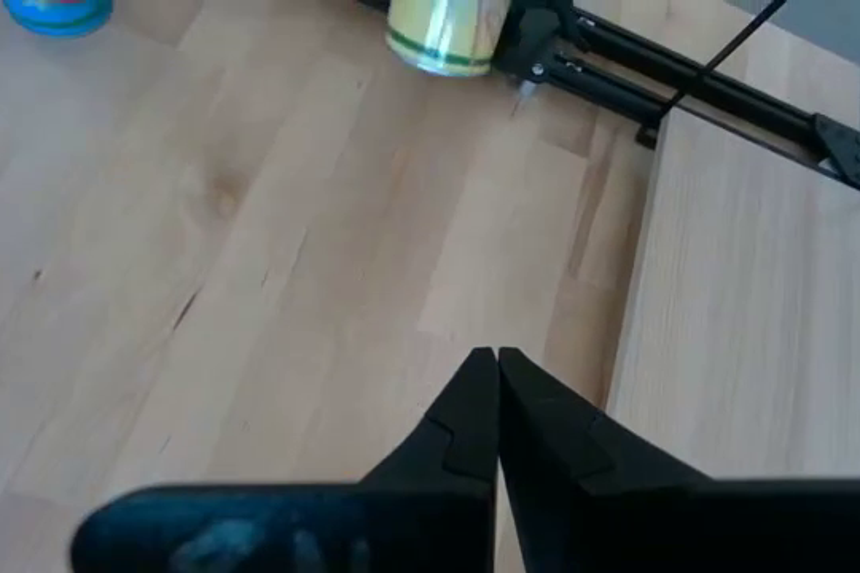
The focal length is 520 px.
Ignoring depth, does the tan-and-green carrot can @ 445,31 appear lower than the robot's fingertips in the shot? No.
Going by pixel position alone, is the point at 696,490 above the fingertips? No.
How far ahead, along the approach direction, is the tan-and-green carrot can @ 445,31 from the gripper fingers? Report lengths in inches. 8.3 inches ahead.
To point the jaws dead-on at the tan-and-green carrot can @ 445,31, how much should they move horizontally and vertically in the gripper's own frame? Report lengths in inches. It's 0.4 inches left and 3.4 inches up in the gripper's frame.
